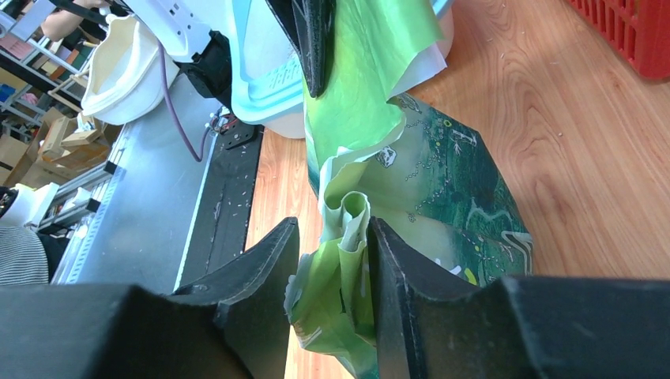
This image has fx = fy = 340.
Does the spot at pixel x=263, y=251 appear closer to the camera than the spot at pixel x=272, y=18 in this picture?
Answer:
yes
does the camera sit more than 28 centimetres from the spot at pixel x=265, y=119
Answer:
yes
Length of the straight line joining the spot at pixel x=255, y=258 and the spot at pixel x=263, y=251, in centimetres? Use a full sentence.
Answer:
The real-world distance between the spot at pixel x=255, y=258 and the spot at pixel x=263, y=251 is approximately 0.6 centimetres.
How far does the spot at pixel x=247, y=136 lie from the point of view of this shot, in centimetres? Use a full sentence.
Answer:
Seen from the camera, the spot at pixel x=247, y=136 lies at a depth of 58.6 centimetres.
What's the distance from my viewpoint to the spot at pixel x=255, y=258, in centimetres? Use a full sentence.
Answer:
The camera depth at the spot at pixel x=255, y=258 is 9.8 centimetres.
